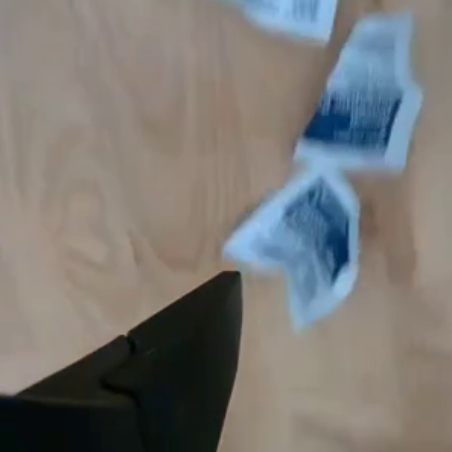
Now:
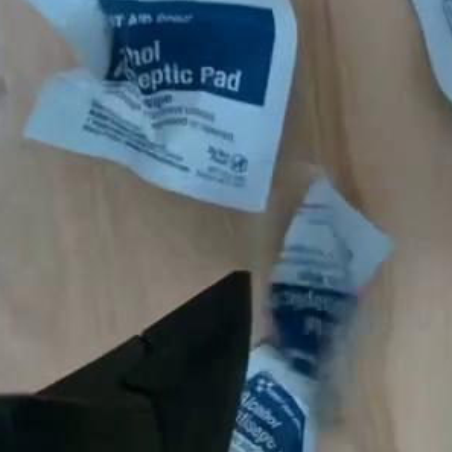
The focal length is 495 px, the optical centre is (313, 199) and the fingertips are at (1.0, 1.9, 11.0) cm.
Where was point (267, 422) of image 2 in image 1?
[320, 223]
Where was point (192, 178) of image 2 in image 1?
[282, 15]
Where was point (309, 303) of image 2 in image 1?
[356, 113]
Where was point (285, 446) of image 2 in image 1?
[333, 241]
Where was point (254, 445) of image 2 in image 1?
[309, 242]
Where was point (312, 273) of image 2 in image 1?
[360, 84]
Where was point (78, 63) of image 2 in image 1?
out of view
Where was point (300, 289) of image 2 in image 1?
[350, 101]
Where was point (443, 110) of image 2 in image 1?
out of view
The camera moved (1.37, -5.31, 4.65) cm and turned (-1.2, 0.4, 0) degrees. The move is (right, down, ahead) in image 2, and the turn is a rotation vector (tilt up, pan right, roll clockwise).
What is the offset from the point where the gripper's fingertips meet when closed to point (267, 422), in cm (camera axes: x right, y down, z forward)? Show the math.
In image 1: (320, 223)
Lens distortion: small
Corrected for the turn = (320, 223) rotated by (1.2, -0.4, 0) degrees = (317, 213)
Disparity in y = 213 − 422 = -209 px
Pixels from centre = 213 − 199 = 14 px
Depth = (focal length × move down − pixels from centre × move ahead) / disparity = (495 × (-5.31) − 14 × 4.65) / (-209) = (-2628.45 − 65.1) / (-209) = -2693.55 / (-209) = 12.9 cm
Right of the camera = (x − centre x) × depth / focal length = (267 − 313) × 12.9 / 495 = -1.2 cm
Down from the camera = (y − centre y) × depth / focal length = (422 − 199) × 12.9 / 495 = 5.8 cm
From the fingertips = (right, down, depth) − fingertips = (-1.2, 5.8, 12.9) − (1.0, 1.9, 11.0) = (-2.2, 3.9, 1.9) cm
Would the fingertips close on that exact spot? no
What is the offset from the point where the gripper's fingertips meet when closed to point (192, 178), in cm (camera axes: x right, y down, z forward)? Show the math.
In image 1: (282, 15)
Lens distortion: small
Corrected for the turn = (282, 15) rotated by (1.2, -0.4, 0) degrees = (278, 3)
Disparity in y = 3 − 178 = -175 px
Pixels from centre = 3 − 199 = -196 px
Depth = (focal length × move down − pixels from centre × move ahead) / disparity = (495 × (-5.31) − (-196) × 4.65) / (-175) = (-2628.45 − (-911.4)) / (-175) = -1717.05 / (-175) = 9.8 cm
Right of the camera = (x − centre x) × depth / focal length = (192 − 313) × 9.8 / 495 = -2.4 cm
Down from the camera = (y − centre y) × depth / focal length = (178 − 199) × 9.8 / 495 = -0.4 cm
From the fingertips = (right, down, depth) − fingertips = (-2.4, -0.4, 9.8) − (1.0, 1.9, 11.0) = (-3.4, -2.3, -1.2) cm
Would the fingertips close on that exact spot? no
